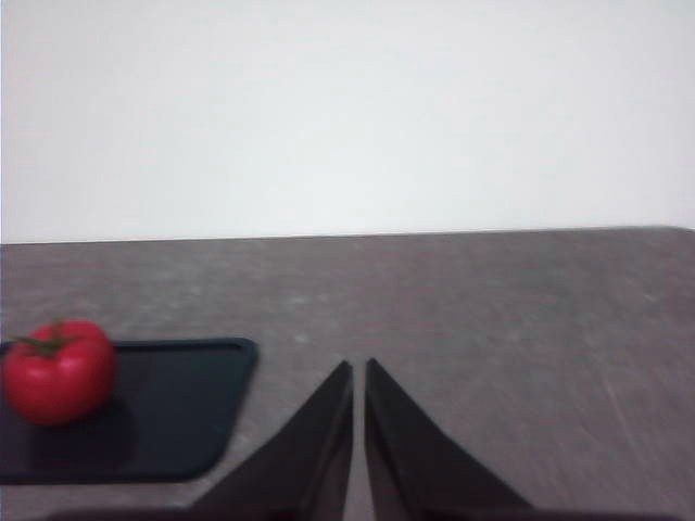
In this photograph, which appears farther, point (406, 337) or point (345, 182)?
point (345, 182)

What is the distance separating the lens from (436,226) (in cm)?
72.8

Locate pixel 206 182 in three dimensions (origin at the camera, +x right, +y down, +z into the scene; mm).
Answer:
(-213, -109, 700)

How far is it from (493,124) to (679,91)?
0.246m

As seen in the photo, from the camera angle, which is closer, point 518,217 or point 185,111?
point 185,111

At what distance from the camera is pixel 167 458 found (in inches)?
13.59

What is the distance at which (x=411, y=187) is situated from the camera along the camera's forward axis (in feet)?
2.309

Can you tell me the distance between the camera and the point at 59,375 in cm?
35.4

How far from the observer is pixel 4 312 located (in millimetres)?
551

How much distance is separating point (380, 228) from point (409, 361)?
31.7 centimetres

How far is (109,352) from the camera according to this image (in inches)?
15.34

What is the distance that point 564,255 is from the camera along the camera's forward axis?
2.106 ft

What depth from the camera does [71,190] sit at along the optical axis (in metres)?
0.704

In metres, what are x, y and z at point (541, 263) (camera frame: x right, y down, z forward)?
(0.235, 0.005, 0.623)

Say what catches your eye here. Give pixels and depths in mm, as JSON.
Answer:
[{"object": "tomato", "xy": [57, 370], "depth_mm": 355}, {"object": "tray", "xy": [174, 418], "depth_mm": 382}]

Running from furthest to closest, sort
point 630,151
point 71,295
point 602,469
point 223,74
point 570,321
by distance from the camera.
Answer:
point 630,151 > point 223,74 > point 71,295 > point 570,321 > point 602,469

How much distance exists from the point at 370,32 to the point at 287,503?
0.645 meters

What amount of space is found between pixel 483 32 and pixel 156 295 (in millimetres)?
518
